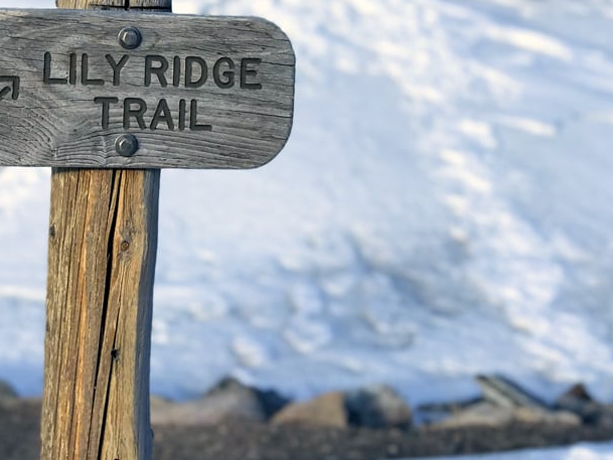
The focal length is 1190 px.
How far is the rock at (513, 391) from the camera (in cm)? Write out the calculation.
Edges: (481, 374), (547, 409)
True span ≈ 34.5 cm
Span in the image = √((547 − 481)² + (409 − 374)²) = 75 px
Distance from the camera = focal length × true span ÷ span in the image = 1190 × 34.5 ÷ 75 = 547.4 cm
